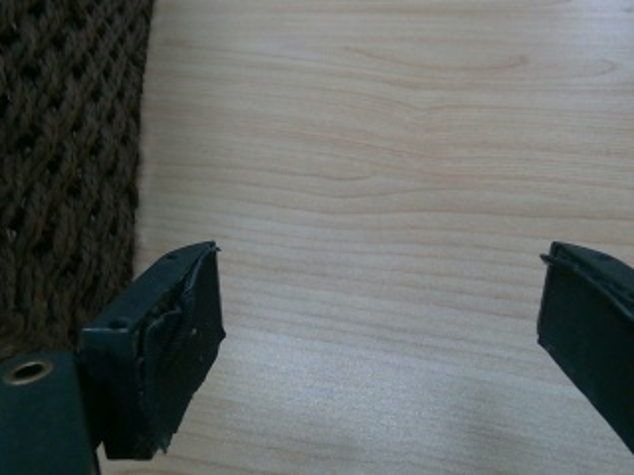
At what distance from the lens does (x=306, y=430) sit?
0.135 meters

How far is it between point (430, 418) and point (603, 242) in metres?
0.093

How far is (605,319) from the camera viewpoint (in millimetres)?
73

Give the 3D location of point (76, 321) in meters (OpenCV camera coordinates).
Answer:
(-0.074, 0.026, 0.137)

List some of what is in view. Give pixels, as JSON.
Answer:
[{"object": "basket weave", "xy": [22, 149]}]

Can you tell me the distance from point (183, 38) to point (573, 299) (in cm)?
27.3

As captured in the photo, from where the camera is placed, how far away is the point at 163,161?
0.702 ft

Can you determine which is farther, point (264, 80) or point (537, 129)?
point (264, 80)

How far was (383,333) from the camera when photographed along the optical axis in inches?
5.84

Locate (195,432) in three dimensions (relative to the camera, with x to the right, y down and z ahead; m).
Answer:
(-0.039, 0.063, 0.141)

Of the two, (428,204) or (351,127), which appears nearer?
(428,204)

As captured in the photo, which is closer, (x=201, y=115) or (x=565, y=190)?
(x=565, y=190)

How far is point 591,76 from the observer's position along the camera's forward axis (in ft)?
0.663

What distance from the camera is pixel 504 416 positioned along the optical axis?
0.128 metres

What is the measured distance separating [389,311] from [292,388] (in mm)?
42

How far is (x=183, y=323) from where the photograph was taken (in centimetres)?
7.9

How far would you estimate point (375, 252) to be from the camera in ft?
0.546

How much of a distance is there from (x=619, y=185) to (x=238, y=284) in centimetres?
15.6
